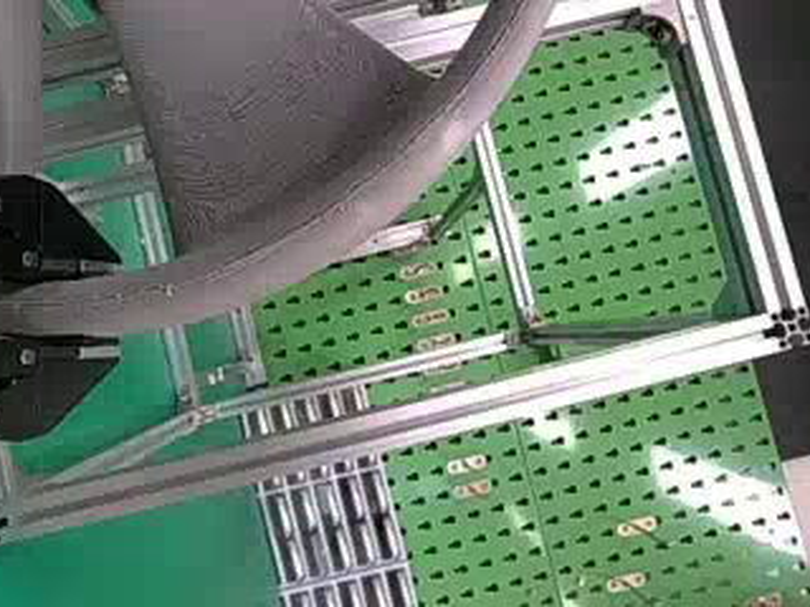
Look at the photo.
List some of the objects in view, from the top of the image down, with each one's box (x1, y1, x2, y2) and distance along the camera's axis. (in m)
green perforated panel: [494, 30, 726, 324]; 1.124 m
green perforated panel: [253, 154, 514, 405]; 1.111 m
small metal bracket: [446, 455, 489, 475]; 1.094 m
small metal bracket: [453, 478, 494, 501]; 1.092 m
small metal bracket: [615, 516, 661, 539]; 1.088 m
small metal bracket: [605, 572, 648, 594]; 1.081 m

